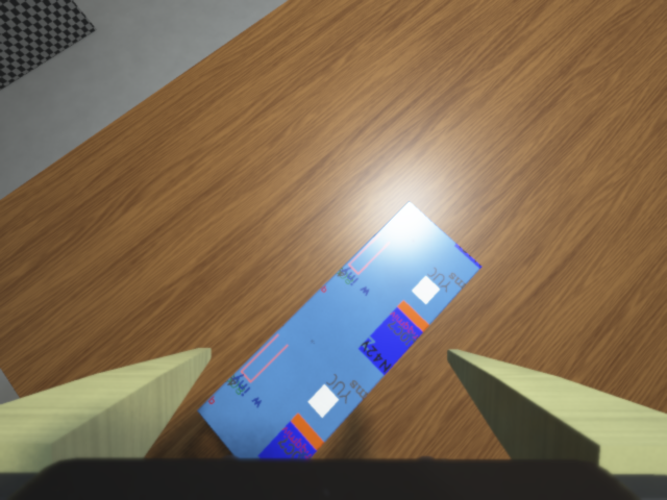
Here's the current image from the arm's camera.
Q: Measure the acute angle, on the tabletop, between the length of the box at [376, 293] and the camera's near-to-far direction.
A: Roughly 42°
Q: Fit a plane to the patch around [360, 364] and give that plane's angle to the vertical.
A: Roughly 90°
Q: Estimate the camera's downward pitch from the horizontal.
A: Roughly 77°
